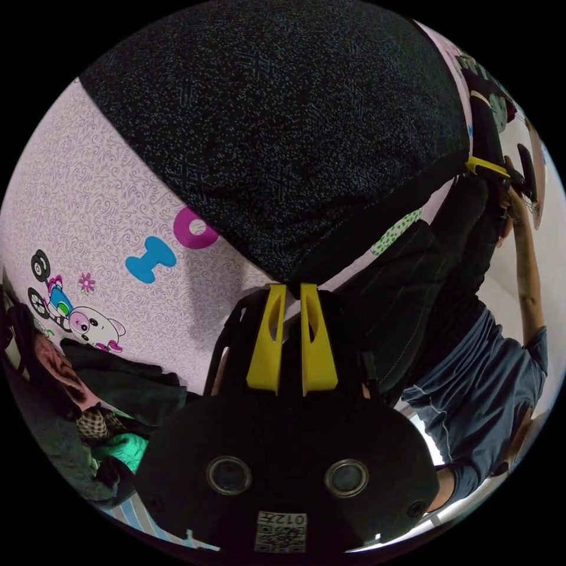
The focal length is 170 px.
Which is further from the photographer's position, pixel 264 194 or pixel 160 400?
pixel 160 400

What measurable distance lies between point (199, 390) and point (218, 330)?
21.5 centimetres

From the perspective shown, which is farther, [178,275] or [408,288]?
[408,288]

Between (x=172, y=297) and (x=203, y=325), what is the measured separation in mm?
55

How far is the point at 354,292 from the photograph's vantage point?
0.224 m

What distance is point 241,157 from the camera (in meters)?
0.092

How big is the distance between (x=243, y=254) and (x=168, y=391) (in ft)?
0.852

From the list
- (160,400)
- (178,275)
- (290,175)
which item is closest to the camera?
(290,175)

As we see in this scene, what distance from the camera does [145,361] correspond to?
18.5 centimetres

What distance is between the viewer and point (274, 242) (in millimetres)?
145

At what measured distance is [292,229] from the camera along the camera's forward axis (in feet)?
0.465

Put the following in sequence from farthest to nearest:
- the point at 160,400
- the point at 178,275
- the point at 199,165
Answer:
the point at 160,400
the point at 178,275
the point at 199,165

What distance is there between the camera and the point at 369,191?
13.4 centimetres

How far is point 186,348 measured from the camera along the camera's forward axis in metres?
0.199

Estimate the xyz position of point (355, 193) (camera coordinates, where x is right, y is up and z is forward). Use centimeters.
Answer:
(6.5, 8.8, 13.2)

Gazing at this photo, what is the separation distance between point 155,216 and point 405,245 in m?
0.317

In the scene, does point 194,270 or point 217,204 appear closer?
point 217,204

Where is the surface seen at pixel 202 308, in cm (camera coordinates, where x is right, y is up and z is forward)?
(-9.4, -2.3, 17.2)

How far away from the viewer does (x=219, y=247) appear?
14.0cm

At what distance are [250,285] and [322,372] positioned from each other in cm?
13.1

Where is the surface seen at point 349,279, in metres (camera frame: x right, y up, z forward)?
(0.096, 0.012, 0.237)

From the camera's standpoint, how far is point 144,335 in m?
0.159

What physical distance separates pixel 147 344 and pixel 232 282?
15.4 cm
